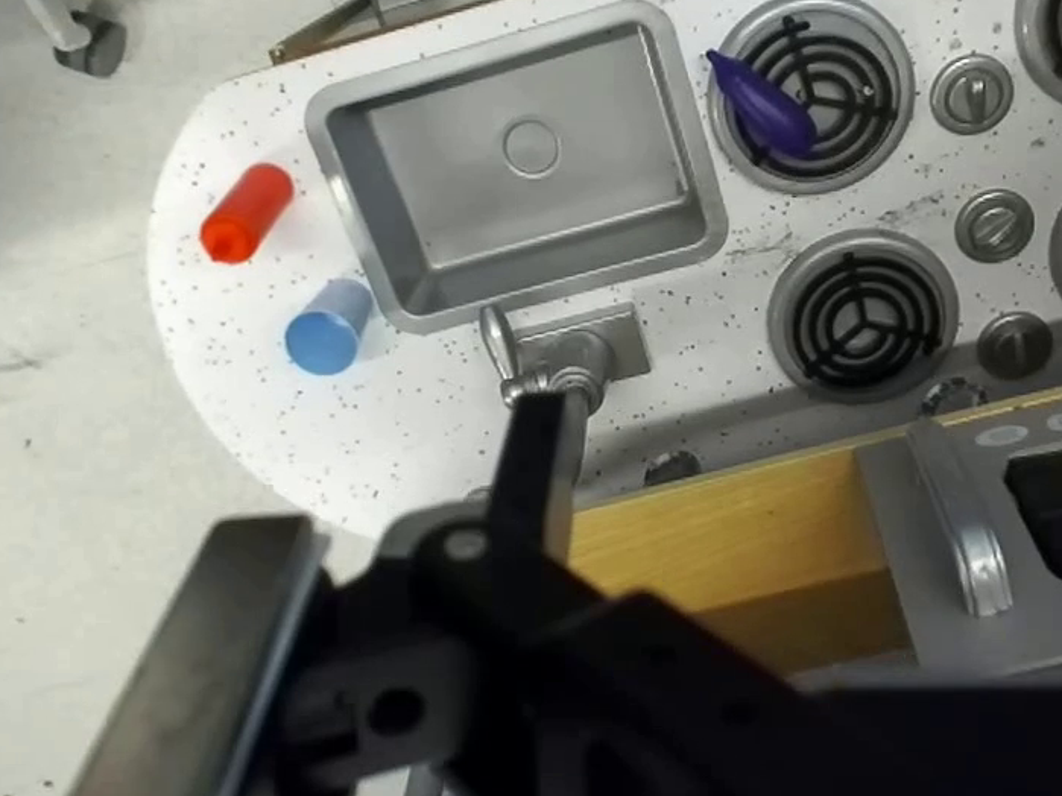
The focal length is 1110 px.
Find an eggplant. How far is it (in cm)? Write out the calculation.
Location: (764, 110)
Endpoints: (713, 75), (813, 146)
Span in pixels = √((813 − 713)² + (146 − 75)²) = 123 px
Real span ≈ 8.0 cm
Distance = focal length × real span ÷ span in pixels = 1110 × 8.0 ÷ 123 = 72.2 cm
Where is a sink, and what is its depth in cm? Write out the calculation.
Location: (626, 181)
Endpoints: (345, 222), (700, 120)
Span in pixels = √((700 − 345)² + (222 − 120)²) = 369 px
Real span ≈ 24.9 cm
Distance = focal length × real span ÷ span in pixels = 1110 × 24.9 ÷ 369 = 74.9 cm
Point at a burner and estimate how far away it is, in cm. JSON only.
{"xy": [871, 91], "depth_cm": 73.3}
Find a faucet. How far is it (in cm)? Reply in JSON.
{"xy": [578, 354], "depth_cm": 75.2}
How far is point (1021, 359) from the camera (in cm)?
80.4
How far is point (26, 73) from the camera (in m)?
1.281
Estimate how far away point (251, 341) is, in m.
0.790
